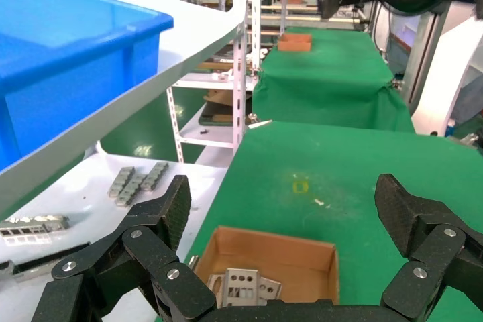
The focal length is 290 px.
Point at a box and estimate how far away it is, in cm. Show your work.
Location: (293, 41)
Endpoints: (278, 42), (311, 42)
Size in the image = 311 - 278 = 33 px
Real size ≈ 17.8 cm
Depth = focal length · real size / size in the image = 290 · 17.8 / 33 = 156.4 cm
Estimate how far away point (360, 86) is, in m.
1.226
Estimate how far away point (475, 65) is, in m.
3.164
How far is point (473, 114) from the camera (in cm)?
191.8
